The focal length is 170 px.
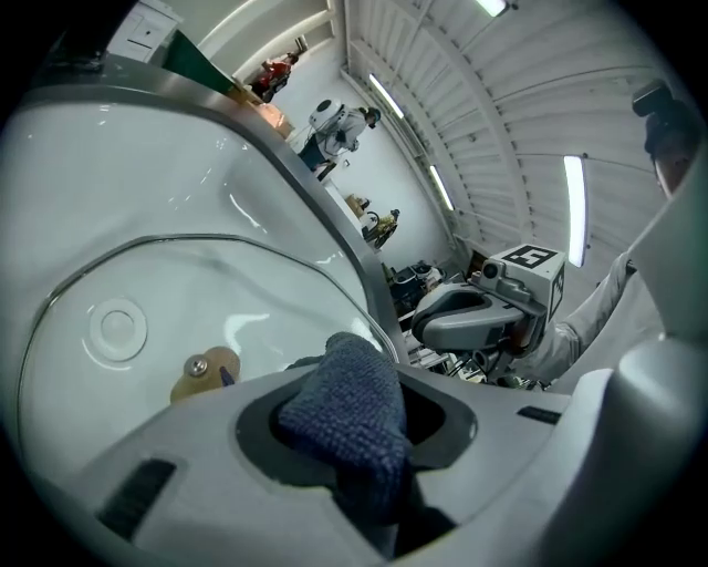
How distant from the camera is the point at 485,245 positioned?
3.338 m

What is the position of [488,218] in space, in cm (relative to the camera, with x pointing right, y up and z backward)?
(266.2, 124.8, -263.4)

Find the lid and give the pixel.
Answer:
(166, 289)

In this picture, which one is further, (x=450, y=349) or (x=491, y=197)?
(x=491, y=197)

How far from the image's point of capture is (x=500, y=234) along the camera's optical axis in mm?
2672

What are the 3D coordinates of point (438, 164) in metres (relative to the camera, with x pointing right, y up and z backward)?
(1.950, 2.679, -3.087)

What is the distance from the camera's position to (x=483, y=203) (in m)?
2.660

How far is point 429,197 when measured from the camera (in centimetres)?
410.4

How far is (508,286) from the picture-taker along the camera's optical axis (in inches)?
5.42

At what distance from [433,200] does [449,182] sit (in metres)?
1.048

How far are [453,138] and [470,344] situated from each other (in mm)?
3777

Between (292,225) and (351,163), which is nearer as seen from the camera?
(292,225)

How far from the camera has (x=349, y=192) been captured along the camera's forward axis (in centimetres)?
425.9

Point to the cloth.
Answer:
(347, 398)

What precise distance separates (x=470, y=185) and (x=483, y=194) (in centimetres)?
37.6

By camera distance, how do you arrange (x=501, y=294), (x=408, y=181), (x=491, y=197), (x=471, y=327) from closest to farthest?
(x=471, y=327)
(x=501, y=294)
(x=491, y=197)
(x=408, y=181)

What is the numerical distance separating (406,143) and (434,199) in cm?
166.5

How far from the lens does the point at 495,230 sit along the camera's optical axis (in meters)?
2.811

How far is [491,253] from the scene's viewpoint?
9.787 ft
